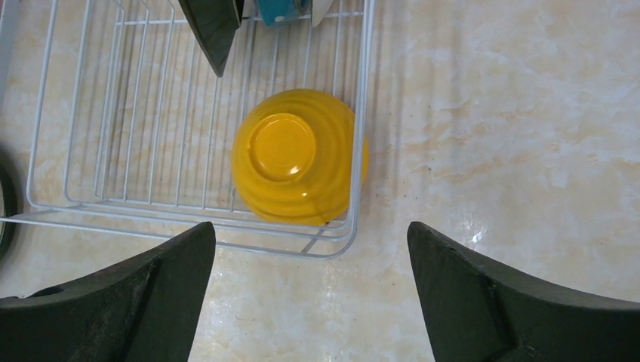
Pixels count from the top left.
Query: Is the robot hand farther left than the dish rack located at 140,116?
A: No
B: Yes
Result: A
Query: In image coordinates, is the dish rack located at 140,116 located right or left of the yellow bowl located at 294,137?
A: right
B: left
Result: B
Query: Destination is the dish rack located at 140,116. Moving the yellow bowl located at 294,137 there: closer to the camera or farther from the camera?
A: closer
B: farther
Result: B
